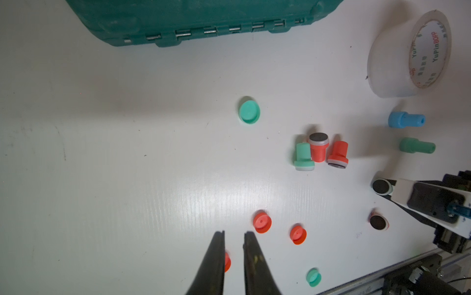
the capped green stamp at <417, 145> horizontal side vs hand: right
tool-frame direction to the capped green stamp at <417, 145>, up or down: down
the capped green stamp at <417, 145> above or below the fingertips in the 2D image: above
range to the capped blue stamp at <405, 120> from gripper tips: 337 millimeters
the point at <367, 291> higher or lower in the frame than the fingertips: lower
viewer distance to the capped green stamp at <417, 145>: 286 millimeters
